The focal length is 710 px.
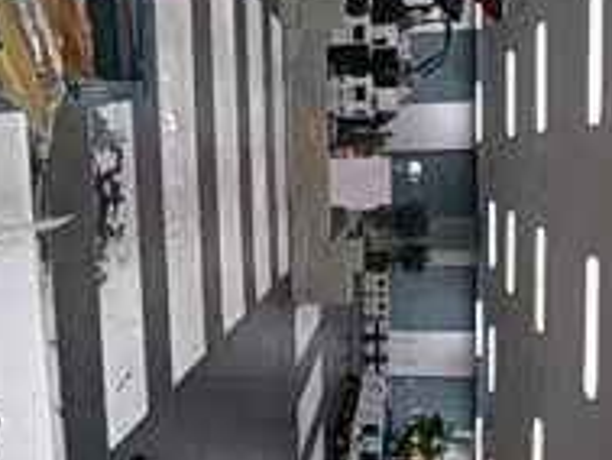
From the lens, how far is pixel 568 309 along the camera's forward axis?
7193 mm

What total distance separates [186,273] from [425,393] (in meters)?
11.012

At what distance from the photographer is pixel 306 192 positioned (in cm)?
704.6

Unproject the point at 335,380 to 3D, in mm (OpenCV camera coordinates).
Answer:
(412, 2247, 10533)

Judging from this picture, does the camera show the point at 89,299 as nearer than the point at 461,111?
Yes

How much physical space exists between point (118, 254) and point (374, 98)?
712.8 cm

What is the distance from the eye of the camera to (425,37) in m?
13.225

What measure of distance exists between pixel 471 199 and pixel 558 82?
5.835 m

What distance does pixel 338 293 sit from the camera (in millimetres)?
6854

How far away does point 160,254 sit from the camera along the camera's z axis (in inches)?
121.08

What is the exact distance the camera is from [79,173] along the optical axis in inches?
91.26

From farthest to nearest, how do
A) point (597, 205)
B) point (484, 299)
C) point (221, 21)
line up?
point (484, 299) → point (597, 205) → point (221, 21)

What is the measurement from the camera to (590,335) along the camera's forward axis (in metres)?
6.242

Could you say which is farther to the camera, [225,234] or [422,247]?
[422,247]

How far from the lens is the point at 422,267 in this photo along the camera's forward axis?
13.584 meters

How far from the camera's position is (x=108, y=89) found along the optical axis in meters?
0.407

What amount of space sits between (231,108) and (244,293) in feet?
4.004

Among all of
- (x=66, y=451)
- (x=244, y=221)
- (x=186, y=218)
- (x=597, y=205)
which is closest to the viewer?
(x=66, y=451)

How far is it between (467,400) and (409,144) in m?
4.961

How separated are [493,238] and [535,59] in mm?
3936

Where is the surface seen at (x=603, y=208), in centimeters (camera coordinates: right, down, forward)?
(242.1, -17.2, 594.5)

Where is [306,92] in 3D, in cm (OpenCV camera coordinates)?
(-1.5, -139.9, 716.7)

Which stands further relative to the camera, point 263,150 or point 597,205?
point 597,205
